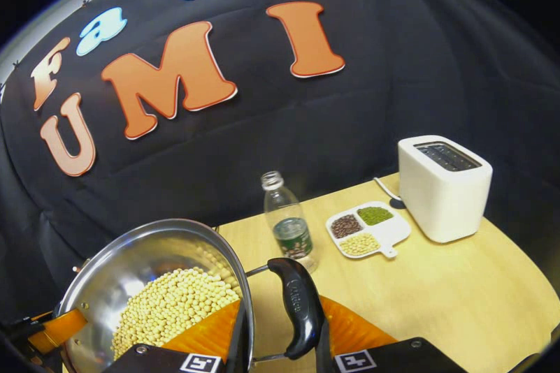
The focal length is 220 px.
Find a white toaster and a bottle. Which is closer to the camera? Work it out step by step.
White toaster: pixel (445, 174), depth ≈ 26.8 cm
Bottle: pixel (284, 214), depth ≈ 32.1 cm
Depths: 26.8 < 32.1
Answer: white toaster
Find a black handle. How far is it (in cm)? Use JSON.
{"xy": [303, 304], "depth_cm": 10.9}
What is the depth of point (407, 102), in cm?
54.7
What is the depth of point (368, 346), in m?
0.072
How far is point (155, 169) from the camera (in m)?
0.587
